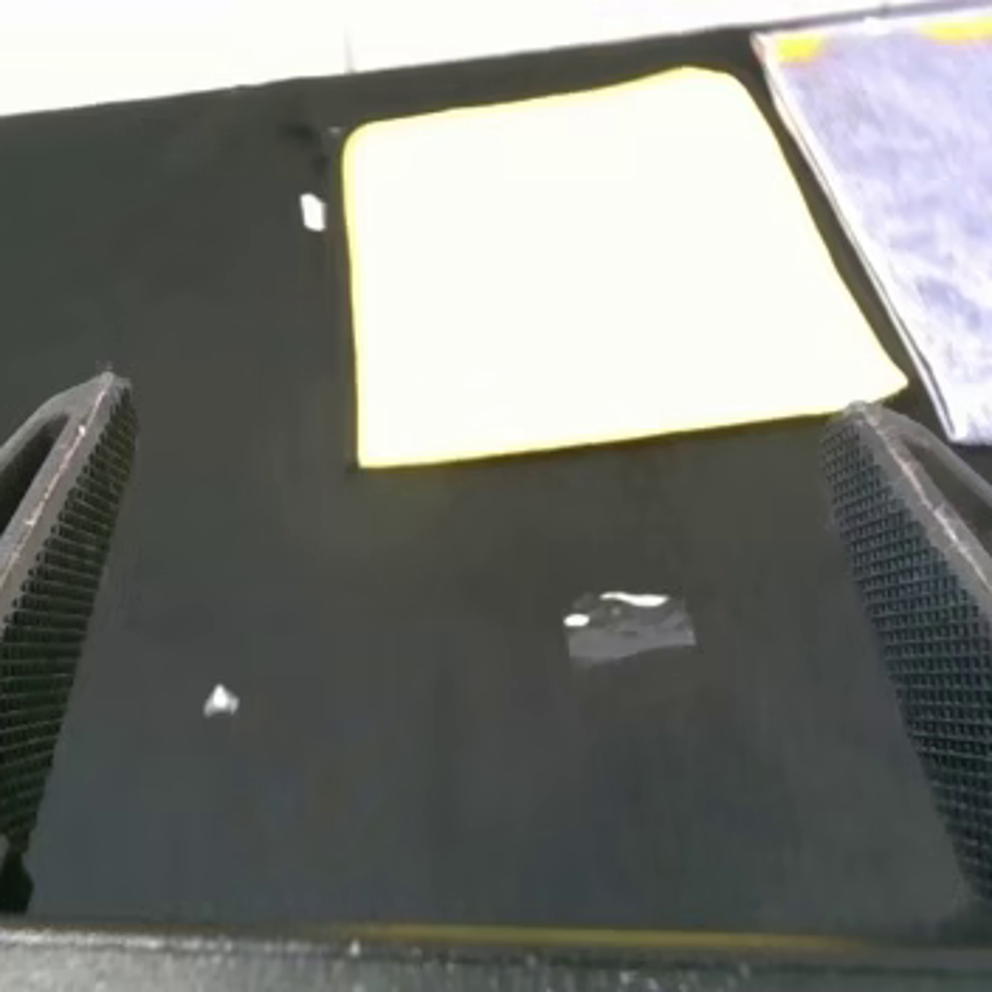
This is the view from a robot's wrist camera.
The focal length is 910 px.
> For my lab report, what is the width of the yellow towel near (596, 269) (cm)? Roughly is fine.
~29cm.
